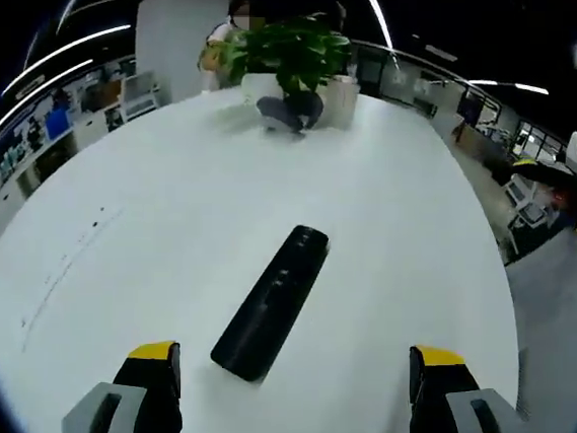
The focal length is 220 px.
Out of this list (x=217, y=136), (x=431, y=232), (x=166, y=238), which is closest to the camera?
(x=166, y=238)

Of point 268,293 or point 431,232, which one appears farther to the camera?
point 431,232

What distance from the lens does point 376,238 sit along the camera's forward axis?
232mm

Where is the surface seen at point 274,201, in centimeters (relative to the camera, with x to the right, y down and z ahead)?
(-1.8, -1.9, 26.6)

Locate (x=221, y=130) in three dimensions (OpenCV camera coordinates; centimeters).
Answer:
(-15.6, -20.4, 45.7)

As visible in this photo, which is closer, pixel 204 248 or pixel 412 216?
pixel 204 248

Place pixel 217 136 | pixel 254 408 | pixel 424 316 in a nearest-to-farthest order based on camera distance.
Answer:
pixel 254 408 < pixel 424 316 < pixel 217 136

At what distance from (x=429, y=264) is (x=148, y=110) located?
104.61 inches

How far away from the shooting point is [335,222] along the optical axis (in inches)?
9.69

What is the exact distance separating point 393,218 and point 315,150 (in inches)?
7.93

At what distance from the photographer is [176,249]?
0.20 metres

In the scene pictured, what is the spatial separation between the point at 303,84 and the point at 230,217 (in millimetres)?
398

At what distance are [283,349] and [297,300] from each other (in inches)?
1.63

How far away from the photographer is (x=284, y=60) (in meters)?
0.40

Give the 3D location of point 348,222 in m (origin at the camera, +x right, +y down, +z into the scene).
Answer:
(0.071, 0.007, 0.248)

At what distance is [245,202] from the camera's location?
0.26 m

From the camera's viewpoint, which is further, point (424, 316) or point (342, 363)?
point (424, 316)

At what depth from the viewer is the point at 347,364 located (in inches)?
5.08

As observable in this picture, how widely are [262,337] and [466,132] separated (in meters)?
5.18

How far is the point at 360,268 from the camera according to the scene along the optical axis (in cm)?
19.9

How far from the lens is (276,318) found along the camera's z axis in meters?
0.14

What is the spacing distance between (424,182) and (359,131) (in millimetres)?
246

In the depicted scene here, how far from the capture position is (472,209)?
1.036 feet
